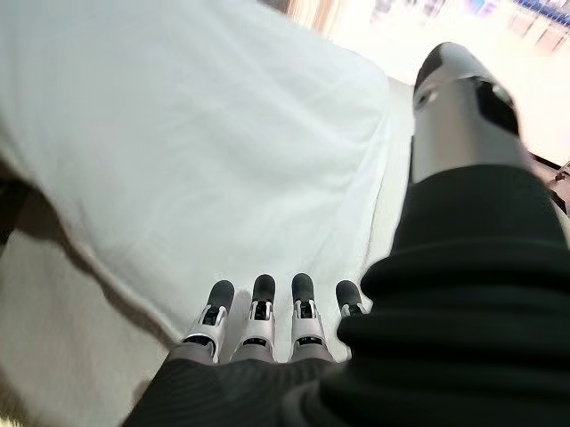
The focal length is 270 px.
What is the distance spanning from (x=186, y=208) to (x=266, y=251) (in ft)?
0.31

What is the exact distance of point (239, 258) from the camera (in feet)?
0.92

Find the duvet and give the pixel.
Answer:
(196,151)

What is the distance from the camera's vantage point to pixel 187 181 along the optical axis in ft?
0.98

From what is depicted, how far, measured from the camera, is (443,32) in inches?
91.80

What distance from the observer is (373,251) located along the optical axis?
1.069ft

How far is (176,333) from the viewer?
10.00 inches

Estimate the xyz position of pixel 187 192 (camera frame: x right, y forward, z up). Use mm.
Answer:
(-104, 295, 28)

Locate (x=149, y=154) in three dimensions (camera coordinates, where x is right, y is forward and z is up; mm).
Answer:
(-145, 296, 69)

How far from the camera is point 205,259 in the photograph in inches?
10.80

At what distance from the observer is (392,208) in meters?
0.38

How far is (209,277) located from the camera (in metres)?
0.27
